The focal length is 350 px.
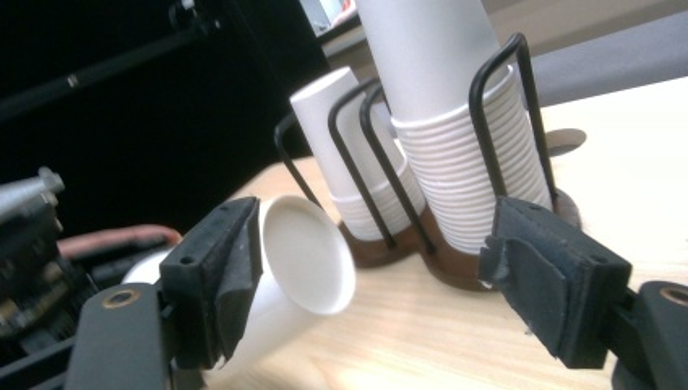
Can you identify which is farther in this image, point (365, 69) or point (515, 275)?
point (365, 69)

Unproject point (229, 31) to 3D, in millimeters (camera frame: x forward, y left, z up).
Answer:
(1449, 469, 673)

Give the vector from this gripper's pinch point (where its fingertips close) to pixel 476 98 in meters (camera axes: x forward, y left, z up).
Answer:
(0.052, -0.053, 0.052)

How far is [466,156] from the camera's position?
0.634 ft

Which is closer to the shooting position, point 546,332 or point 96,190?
point 546,332

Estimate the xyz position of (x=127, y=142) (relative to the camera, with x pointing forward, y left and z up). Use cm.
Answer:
(125.6, 77.4, 18.9)

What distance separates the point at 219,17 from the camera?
1.425 m

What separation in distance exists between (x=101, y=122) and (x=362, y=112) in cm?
130.7

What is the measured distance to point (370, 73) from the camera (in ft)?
6.504

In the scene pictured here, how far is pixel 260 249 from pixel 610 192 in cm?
25.1

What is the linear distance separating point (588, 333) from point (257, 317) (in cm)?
10.5

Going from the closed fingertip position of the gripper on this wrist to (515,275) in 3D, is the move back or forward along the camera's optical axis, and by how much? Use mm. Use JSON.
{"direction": "back", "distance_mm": 26}

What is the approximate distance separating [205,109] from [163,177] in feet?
1.085

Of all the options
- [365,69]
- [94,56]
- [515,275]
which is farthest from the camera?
[365,69]

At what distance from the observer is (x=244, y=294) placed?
0.253 feet

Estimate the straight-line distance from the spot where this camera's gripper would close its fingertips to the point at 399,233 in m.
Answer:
0.186

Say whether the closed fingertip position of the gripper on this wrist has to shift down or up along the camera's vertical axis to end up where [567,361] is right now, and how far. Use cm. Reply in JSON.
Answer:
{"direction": "down", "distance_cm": 2.7}

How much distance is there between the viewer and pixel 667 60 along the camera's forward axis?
4.916 feet

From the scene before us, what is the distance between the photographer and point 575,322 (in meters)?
0.068

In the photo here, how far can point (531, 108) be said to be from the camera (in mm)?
214

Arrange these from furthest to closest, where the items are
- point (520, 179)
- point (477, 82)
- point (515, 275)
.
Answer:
point (520, 179) > point (477, 82) > point (515, 275)

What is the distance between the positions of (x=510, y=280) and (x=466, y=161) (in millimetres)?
117

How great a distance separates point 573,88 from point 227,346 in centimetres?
203.3

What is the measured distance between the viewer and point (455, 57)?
0.576 feet

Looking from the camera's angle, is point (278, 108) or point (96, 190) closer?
point (96, 190)

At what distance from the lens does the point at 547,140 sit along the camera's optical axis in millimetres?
332

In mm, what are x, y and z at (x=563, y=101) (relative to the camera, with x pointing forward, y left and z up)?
(1623, -1021, 432)
